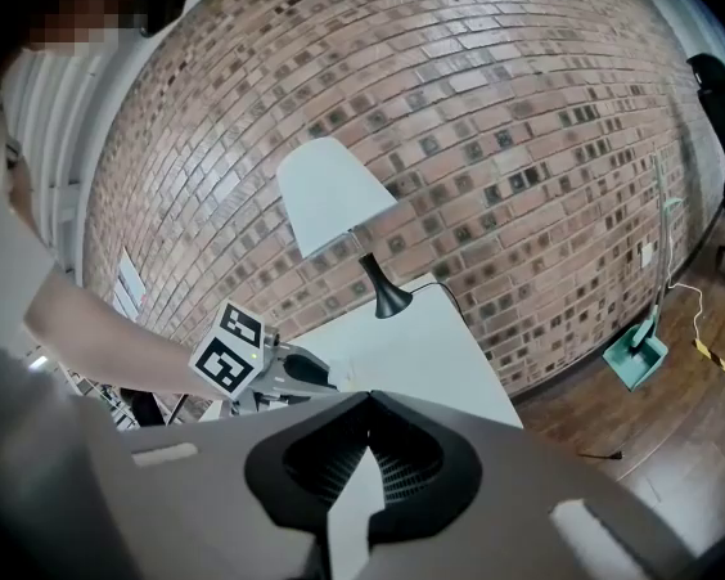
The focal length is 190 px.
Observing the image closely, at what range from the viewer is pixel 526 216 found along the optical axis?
1.310 feet

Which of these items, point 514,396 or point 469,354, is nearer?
point 469,354

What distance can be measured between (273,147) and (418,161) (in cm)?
38.2

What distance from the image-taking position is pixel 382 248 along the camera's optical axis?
496mm

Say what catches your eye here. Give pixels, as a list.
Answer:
- teal dustpan (634,353)

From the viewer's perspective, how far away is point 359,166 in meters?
0.30

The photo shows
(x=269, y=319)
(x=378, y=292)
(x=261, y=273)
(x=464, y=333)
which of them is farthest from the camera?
(x=269, y=319)

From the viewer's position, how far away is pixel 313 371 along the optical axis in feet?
0.88

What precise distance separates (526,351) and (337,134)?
886mm

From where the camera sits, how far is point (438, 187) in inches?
16.56

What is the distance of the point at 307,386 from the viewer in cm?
22.5

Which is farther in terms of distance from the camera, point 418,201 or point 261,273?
point 261,273

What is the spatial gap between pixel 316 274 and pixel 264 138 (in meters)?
0.42

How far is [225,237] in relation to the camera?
0.55m

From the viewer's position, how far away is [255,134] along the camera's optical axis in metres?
0.42

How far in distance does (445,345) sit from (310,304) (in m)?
0.44

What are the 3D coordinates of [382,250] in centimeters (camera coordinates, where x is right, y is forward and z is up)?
(5.2, 49.8, 10.4)

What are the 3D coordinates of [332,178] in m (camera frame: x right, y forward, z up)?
(-0.048, 0.280, 0.175)
